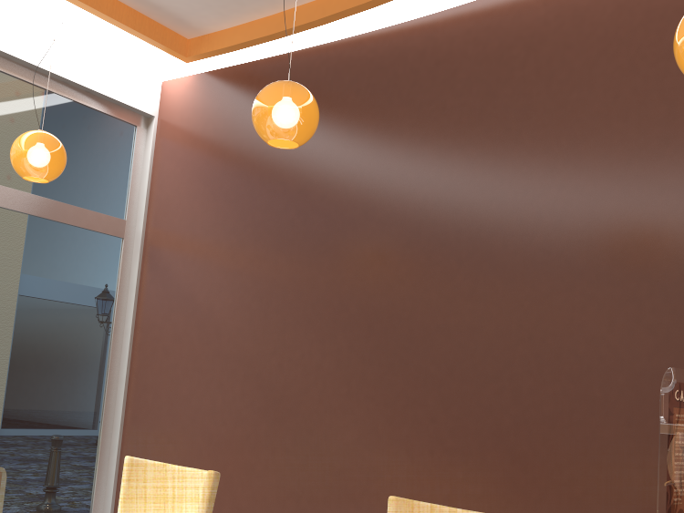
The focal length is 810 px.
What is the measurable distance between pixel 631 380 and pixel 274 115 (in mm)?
2015

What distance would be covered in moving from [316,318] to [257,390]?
664 mm

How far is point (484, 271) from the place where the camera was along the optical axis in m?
4.44

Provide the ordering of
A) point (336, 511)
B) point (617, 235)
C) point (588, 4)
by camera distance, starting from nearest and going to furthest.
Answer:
point (617, 235) → point (588, 4) → point (336, 511)

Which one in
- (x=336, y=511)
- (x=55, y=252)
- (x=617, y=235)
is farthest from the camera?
(x=55, y=252)

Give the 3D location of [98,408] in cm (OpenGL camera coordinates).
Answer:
(-181, -114, -604)

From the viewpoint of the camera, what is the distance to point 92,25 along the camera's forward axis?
5.83m

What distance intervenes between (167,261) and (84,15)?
5.93 ft

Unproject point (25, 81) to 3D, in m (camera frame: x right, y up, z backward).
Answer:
(-2.17, 1.20, -5.68)

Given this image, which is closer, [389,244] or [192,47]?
[389,244]

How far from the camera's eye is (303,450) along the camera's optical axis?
5.07 meters

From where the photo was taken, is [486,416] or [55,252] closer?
[486,416]

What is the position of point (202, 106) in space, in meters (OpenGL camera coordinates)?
(-1.06, 1.14, -6.25)

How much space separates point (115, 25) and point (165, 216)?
1.41m

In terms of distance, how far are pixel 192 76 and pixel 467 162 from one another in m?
2.67

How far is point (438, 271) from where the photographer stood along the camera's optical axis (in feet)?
15.3

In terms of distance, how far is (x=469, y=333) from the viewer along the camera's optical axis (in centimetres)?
443

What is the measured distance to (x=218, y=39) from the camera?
6016 mm

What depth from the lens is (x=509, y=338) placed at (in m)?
4.25

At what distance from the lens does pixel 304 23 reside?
5.47m

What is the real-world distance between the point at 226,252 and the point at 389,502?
2837mm

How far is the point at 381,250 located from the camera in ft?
16.3

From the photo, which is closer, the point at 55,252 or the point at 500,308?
the point at 500,308
